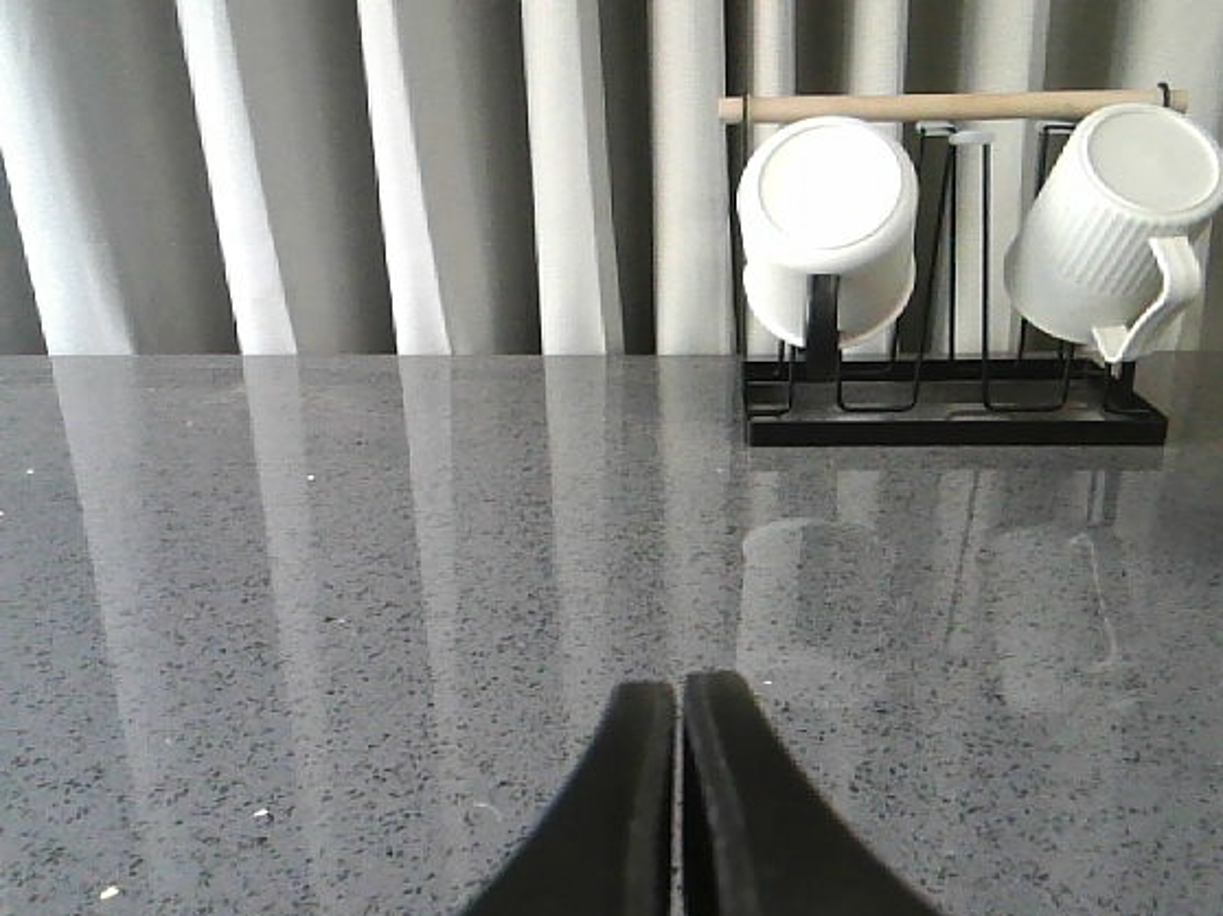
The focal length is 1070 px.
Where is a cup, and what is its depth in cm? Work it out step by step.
Position in the image: (1103, 268)
Endpoints: (1045, 189), (1199, 266)
Size in the image = √((1199 - 1045)² + (266 - 189)²) = 172 px
Actual size ≈ 8.4 cm
Distance from the camera = focal length × actual size / size in the image = 1070 × 8.4 / 172 = 52.3 cm
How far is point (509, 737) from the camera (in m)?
0.34
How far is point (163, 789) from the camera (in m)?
0.32
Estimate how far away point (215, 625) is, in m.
0.41
